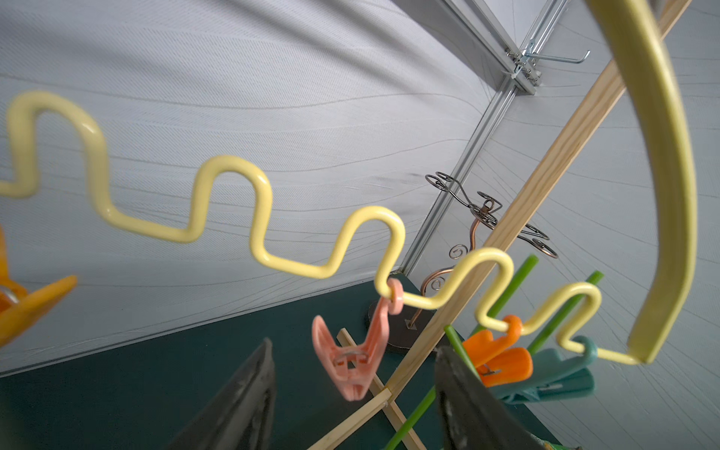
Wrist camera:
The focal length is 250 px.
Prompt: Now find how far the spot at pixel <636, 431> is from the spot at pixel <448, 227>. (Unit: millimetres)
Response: 495 millimetres

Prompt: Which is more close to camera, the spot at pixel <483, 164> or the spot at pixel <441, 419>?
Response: the spot at pixel <441, 419>

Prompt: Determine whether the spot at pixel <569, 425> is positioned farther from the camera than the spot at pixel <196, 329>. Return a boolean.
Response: true

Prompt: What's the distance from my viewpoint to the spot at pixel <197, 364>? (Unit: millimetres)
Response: 378 millimetres

